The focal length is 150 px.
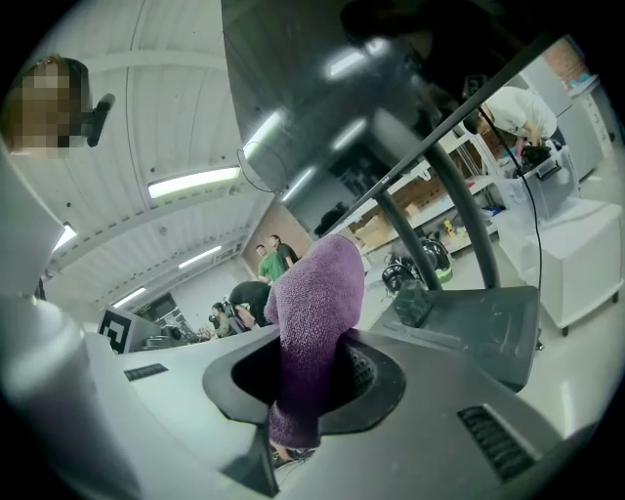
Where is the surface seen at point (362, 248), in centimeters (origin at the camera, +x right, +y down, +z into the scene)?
(70.2, -4.9, 186.3)

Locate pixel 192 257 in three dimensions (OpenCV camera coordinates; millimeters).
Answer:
(-3060, 132, 3310)

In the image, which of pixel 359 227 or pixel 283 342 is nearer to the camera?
pixel 283 342

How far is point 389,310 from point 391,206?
0.37 metres

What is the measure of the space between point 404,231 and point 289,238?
3.33 m

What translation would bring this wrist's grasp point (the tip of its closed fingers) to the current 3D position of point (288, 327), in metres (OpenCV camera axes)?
(-0.005, -0.007, -0.023)

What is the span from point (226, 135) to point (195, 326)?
5.00 meters

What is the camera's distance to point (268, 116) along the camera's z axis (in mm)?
446

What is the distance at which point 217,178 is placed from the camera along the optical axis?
1709 mm

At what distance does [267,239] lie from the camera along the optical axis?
426.5 cm

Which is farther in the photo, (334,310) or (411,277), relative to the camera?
(411,277)

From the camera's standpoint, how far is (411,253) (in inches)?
16.27

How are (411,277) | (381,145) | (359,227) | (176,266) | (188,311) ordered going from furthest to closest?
1. (188,311)
2. (176,266)
3. (359,227)
4. (411,277)
5. (381,145)

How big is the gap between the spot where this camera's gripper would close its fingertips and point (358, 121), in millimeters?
415

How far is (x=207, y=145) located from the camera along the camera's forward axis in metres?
1.49

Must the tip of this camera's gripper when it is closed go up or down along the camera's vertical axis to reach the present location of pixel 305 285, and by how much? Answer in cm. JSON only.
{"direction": "up", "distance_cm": 3.1}

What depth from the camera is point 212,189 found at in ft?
7.51

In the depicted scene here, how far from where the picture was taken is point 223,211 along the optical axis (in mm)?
3141

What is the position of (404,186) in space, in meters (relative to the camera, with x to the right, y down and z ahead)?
(1.292, -0.896, 1.693)

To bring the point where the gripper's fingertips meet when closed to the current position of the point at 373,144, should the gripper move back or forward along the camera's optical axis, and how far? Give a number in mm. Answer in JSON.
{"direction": "forward", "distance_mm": 179}

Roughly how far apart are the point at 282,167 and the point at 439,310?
2.536ft

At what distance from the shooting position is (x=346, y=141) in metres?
0.33

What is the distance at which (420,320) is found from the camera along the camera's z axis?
0.33 metres

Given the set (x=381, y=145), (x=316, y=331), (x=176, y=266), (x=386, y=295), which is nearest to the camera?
(x=316, y=331)

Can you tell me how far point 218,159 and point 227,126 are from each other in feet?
1.81

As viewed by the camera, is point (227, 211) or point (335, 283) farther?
point (227, 211)

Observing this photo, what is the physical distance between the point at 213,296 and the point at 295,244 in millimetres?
3333
